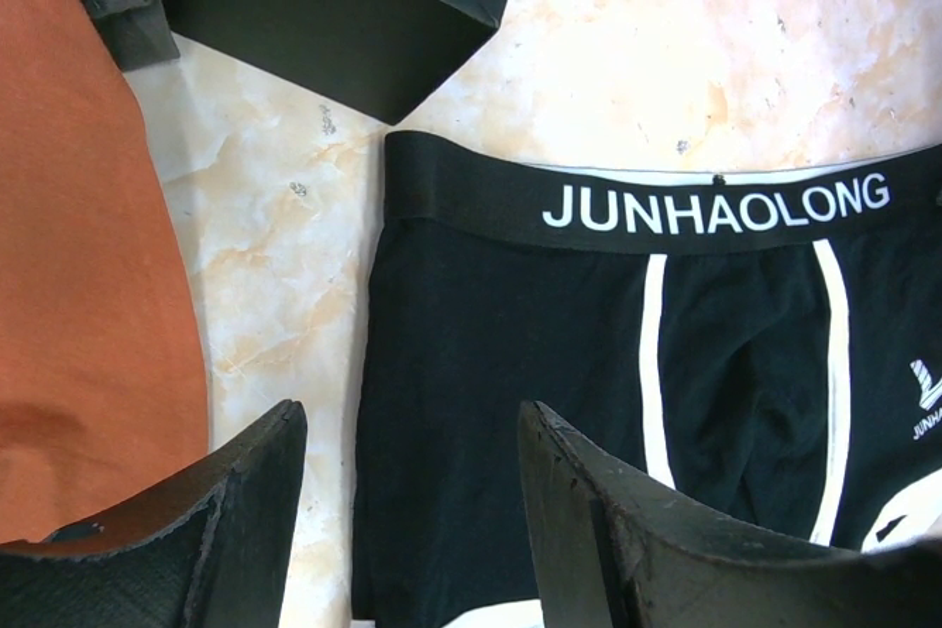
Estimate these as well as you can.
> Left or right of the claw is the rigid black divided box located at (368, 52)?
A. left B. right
A. left
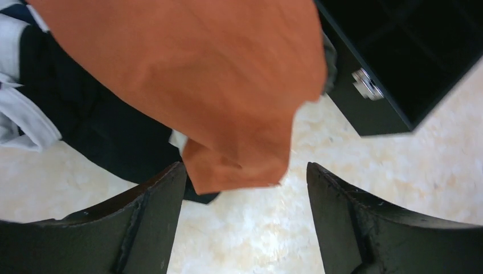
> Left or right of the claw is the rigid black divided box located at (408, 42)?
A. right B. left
A. right
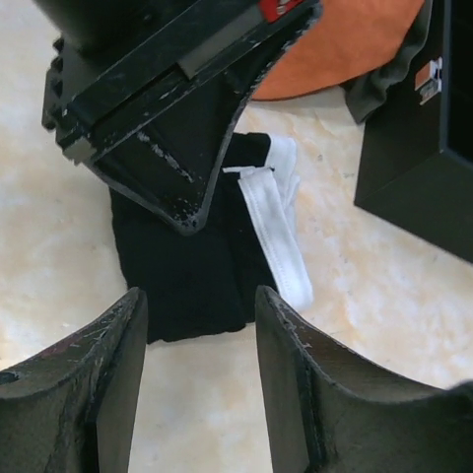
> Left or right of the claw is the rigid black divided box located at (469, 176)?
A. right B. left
A. right
